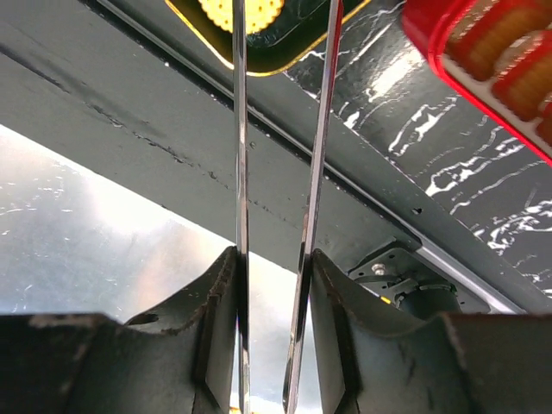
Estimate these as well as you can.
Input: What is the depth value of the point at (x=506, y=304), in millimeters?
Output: Around 435 mm
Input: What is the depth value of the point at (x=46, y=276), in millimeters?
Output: Around 382 mm
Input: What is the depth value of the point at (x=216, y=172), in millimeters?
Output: Around 277 mm
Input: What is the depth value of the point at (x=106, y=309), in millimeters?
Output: Around 430 mm
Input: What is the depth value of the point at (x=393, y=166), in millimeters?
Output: Around 276 mm
